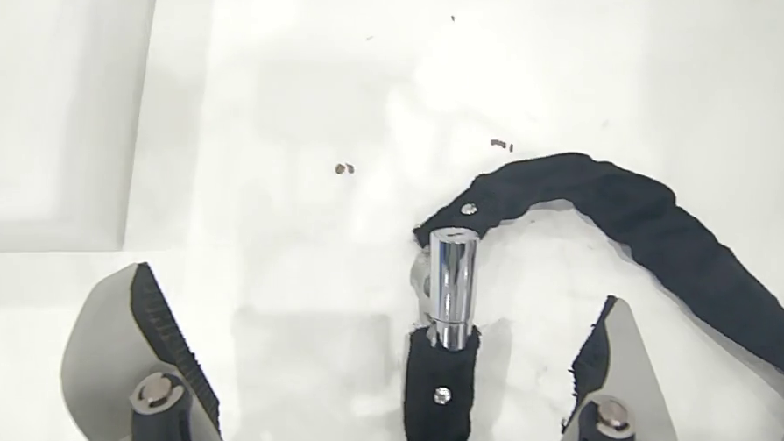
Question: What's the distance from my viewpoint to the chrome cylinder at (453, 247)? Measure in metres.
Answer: 0.158 metres

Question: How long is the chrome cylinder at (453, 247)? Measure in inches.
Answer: 1.9 inches

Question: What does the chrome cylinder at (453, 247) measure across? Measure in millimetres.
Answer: 17 millimetres

